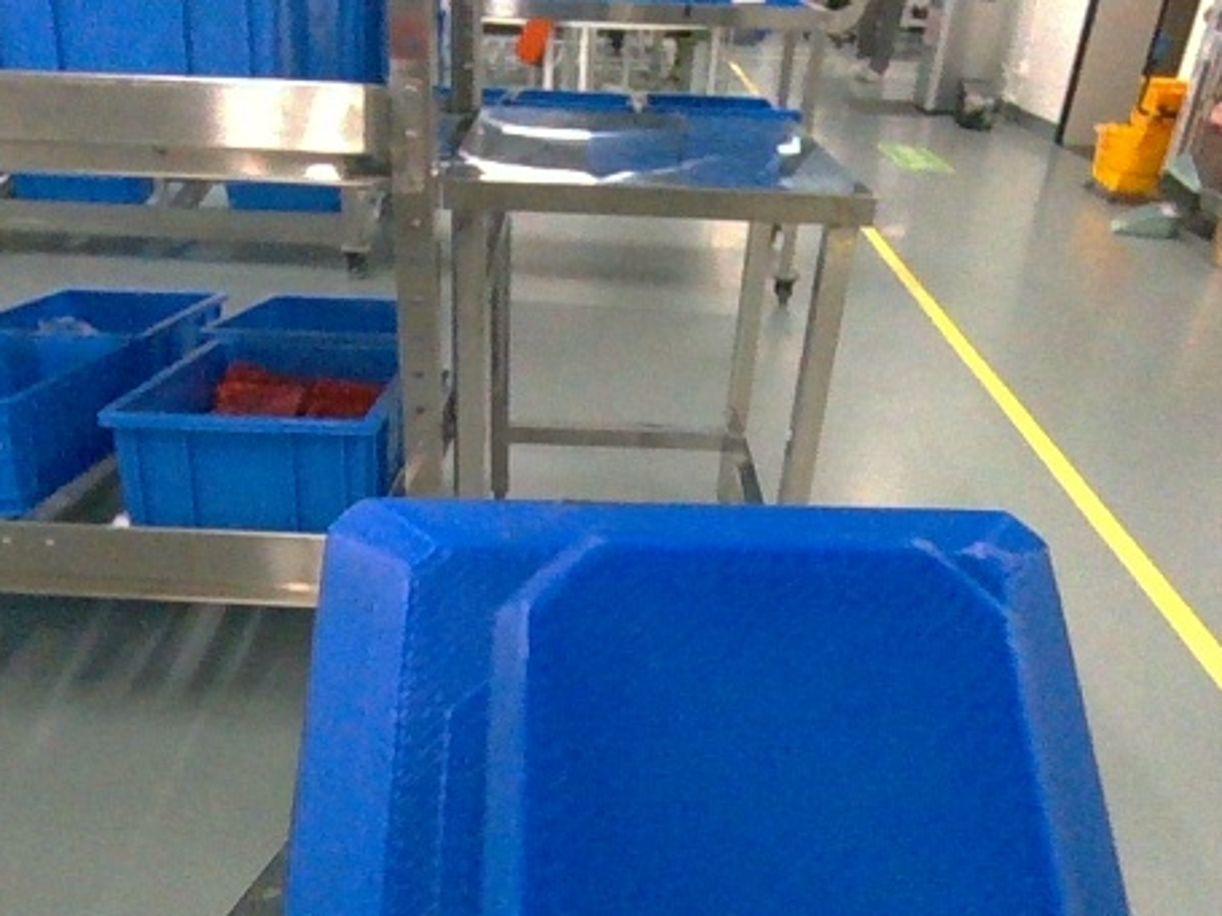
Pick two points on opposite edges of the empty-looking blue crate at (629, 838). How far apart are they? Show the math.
Actual size ≈ 4.9 cm
Endpoints: (291, 838), (1110, 838)
Size in the image = 1110 - 291 = 819 px
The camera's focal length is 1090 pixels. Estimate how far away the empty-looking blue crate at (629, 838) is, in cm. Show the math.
Distance from the camera = focal length * actual size / size in the image = 1090 * 4.9 / 819 = 6.5 cm
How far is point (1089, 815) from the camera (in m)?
0.07
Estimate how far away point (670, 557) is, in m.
0.07
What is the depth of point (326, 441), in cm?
138.2
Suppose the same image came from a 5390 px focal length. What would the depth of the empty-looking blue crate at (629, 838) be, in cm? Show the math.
Distance from the camera = focal length * actual size / size in the image = 5390 * 4.9 / 819 = 32.2 cm
